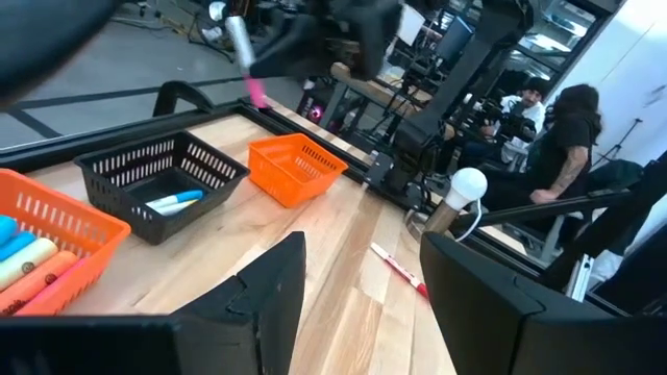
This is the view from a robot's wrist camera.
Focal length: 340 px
Q1. Compute the depth of the black basket at [147, 170] in camera coordinates.
A1. around 40.8cm

Q2. Does the yellow marker at [40, 250] lie closer than 55cm to the tips of the claw? Answer yes or no.
A2. yes

Q3. is the pink marker at [388, 258] left of the jaws
Answer yes or no.
A3. no

Q4. Which direction and how far sideways to align the fingertips with the black basket at [147, 170]?
A4. left by 24.0cm

Q5. Given the wrist camera frame, should the end effector be moved up or down to point directly at the pink marker at [388, 258]?
A5. down

Q6. how far forward along the tool axis is the pink marker at [388, 258] relative to the finger tips
A6. around 34.4cm

